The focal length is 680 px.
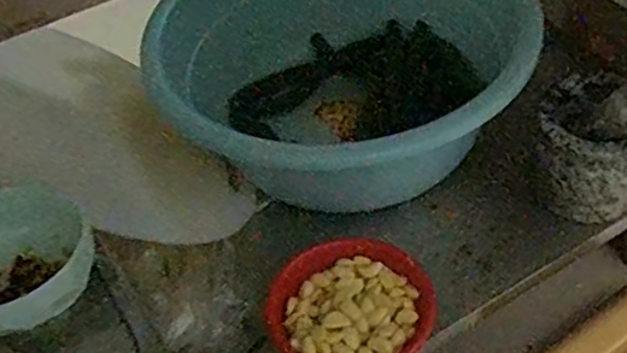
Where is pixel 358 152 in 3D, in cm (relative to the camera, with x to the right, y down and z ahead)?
(5.2, -2.5, 74.8)

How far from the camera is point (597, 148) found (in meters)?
0.736

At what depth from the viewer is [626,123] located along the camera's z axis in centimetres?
71.9

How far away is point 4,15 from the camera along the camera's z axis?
268mm

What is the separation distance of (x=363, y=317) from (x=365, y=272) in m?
0.067

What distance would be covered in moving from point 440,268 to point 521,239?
4.22 inches

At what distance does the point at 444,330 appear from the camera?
0.772 meters

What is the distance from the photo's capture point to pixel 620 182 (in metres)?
0.763

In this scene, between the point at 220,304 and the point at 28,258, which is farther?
the point at 220,304

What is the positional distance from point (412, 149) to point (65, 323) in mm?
386

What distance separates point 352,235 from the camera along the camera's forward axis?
80.1cm

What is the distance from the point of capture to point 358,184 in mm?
762

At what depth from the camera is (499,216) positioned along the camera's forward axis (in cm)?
83.3

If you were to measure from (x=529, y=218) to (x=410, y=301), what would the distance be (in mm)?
203

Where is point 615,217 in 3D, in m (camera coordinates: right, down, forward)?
(0.377, 0.051, 0.807)

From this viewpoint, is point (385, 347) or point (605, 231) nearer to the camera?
point (385, 347)

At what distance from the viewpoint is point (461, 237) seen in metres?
0.828

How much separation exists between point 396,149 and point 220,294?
0.257 meters

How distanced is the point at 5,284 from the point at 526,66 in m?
0.567

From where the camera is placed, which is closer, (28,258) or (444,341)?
(28,258)

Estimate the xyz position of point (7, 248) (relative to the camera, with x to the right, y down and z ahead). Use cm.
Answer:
(-27.0, 6.6, 62.9)
